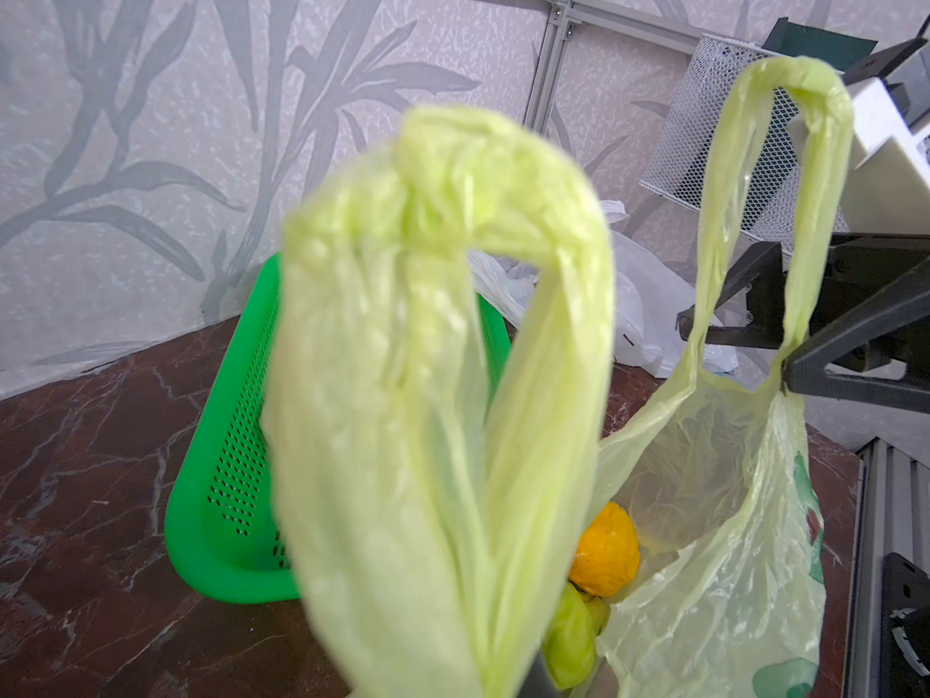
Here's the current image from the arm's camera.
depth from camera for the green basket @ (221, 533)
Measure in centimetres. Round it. 29
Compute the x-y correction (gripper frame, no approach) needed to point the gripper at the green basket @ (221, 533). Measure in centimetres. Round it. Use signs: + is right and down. [-19, 16]
